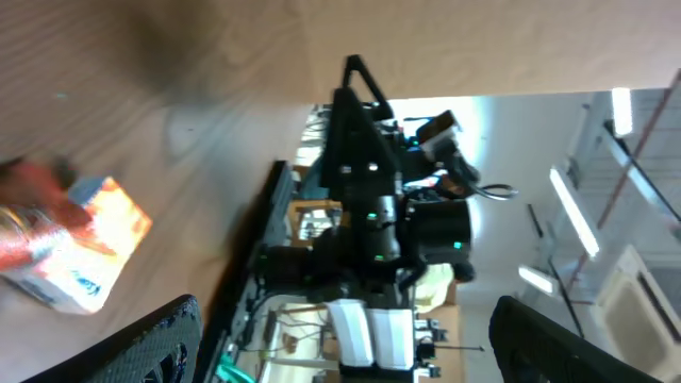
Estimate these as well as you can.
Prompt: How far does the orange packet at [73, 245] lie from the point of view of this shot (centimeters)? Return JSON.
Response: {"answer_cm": 20.2}

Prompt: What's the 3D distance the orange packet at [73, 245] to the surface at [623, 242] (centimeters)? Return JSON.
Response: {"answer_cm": 359.1}

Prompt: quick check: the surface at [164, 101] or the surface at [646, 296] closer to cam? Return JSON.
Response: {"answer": "surface at [164, 101]"}

